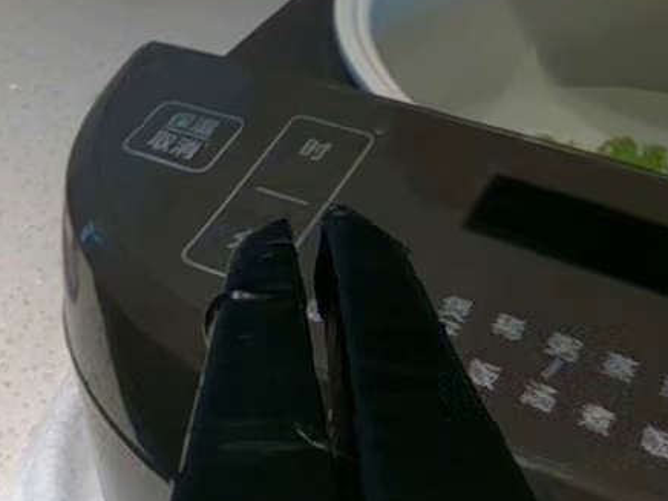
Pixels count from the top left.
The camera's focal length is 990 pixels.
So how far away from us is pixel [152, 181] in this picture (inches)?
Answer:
7.7
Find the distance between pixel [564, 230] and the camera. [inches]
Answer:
7.2
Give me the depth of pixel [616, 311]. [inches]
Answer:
6.6
